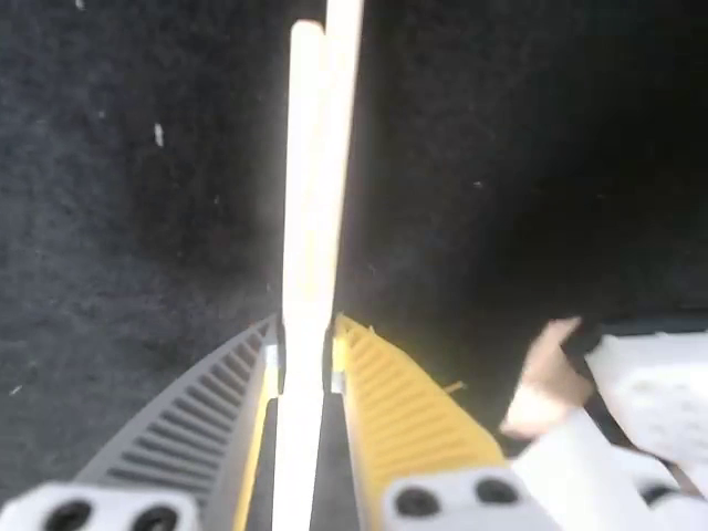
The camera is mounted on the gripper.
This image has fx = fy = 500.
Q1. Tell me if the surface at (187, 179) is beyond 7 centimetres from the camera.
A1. Yes.

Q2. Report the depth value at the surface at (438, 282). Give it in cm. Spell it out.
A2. Fourteen centimetres.

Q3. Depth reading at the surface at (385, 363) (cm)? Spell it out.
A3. Eleven centimetres.

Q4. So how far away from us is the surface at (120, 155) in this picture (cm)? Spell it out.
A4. Thirteen centimetres.

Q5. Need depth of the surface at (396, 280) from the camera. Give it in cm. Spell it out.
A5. Fourteen centimetres.

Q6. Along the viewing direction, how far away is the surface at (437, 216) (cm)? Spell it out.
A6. Thirteen centimetres.

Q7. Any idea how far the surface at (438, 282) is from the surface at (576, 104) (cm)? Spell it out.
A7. Six centimetres.

